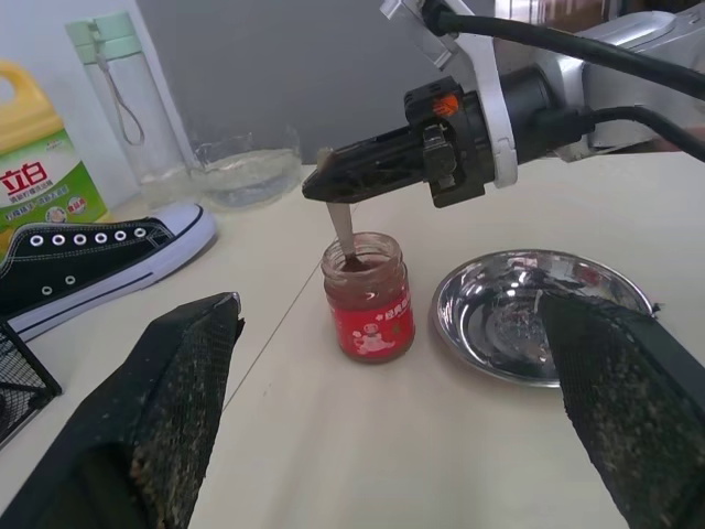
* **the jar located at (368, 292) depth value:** 26 cm
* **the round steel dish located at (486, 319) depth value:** 31 cm
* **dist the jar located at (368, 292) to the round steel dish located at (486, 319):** 10 cm
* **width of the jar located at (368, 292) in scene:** 5 cm
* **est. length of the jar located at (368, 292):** 9 cm
